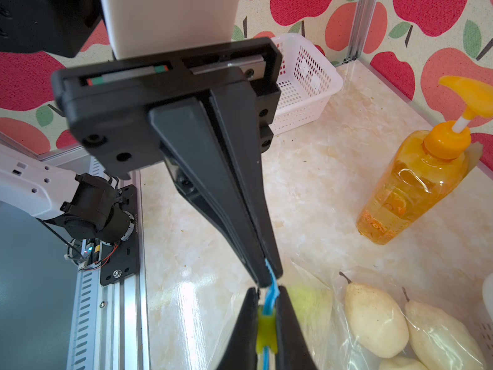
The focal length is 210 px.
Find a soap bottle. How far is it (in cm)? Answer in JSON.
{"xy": [427, 169], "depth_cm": 23.9}
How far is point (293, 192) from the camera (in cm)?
45.8
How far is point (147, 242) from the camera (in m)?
0.433
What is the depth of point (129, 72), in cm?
7.6
